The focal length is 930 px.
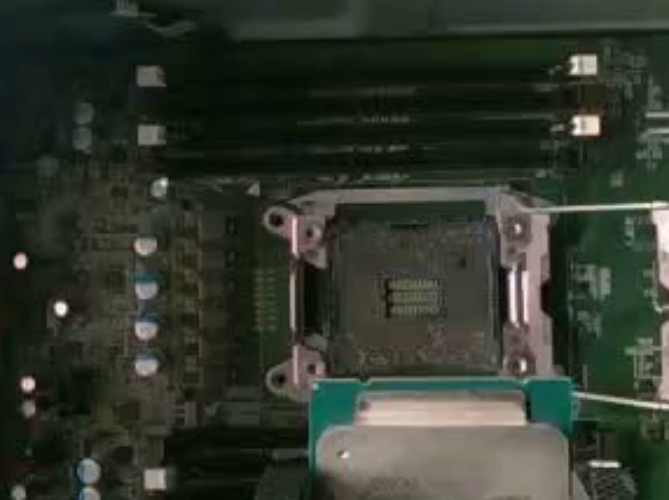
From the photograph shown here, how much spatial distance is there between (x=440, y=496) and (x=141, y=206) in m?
0.202

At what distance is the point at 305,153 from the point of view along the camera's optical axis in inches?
12.91

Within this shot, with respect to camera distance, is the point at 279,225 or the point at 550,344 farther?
the point at 279,225

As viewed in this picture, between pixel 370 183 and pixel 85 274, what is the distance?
0.106 m

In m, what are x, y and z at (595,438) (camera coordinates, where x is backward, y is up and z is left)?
(-0.313, -0.062, -0.087)

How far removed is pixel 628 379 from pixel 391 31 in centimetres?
14.6

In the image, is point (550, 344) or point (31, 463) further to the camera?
point (31, 463)

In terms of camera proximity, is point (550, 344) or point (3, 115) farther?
point (3, 115)

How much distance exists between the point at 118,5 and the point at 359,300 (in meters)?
0.126

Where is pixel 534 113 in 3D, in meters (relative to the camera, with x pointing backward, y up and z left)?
(-0.318, 0.048, -0.070)

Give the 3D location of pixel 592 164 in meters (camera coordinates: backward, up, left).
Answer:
(-0.321, 0.030, -0.091)

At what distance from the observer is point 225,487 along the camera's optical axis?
0.329 metres

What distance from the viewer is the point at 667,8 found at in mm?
289

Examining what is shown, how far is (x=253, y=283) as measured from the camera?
1.085ft

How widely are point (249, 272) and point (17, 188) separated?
88 millimetres

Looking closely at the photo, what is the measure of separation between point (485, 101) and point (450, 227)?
0.046 m

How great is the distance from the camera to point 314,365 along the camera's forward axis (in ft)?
1.071

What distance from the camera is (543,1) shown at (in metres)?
0.280

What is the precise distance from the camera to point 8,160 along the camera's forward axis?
13.24 inches

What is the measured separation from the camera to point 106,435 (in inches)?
13.24

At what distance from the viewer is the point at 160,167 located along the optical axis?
32.8cm
